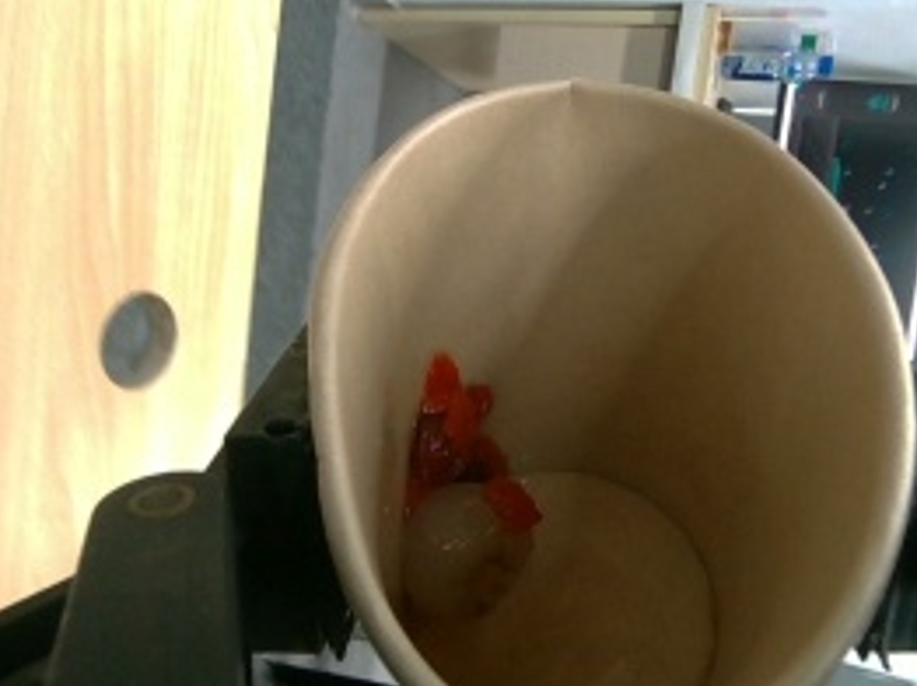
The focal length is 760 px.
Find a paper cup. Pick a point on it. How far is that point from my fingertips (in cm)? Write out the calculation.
Where the fingertips would meet: pixel (568, 355), depth ≈ 11.2 cm
Paper cup: pixel (586, 239), depth ≈ 11.5 cm
Forward = object depth - fingertip depth = 11.5 - 11.2 = 0.3 cm
Right of the fingertips ≈ 0.3 cm
Down from the fingertips ≈ -1.7 cm
Distance = sqrt(forward^2 + right^2 + down^2) = sqrt(0.3^2 + 0.3^2 + (-1.7)^2) = 1.8 cm
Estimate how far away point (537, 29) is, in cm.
146.4
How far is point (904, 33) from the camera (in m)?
1.32
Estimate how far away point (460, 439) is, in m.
0.12
